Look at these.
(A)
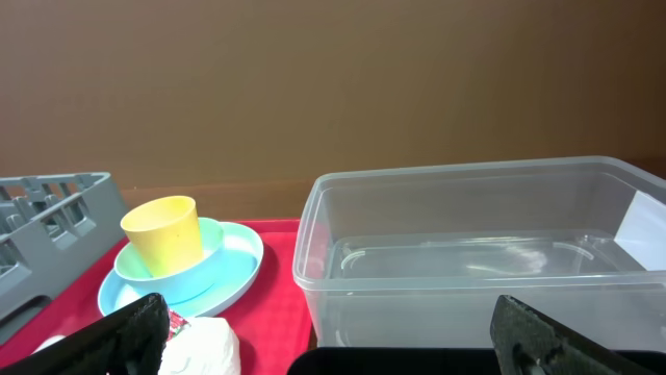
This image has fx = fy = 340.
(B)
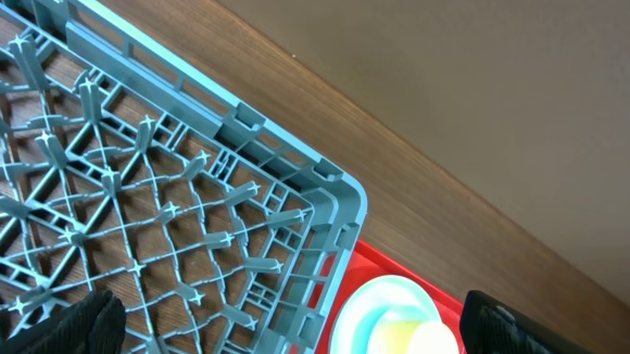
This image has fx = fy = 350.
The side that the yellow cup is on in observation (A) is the left.
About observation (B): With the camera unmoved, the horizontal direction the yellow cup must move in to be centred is left.
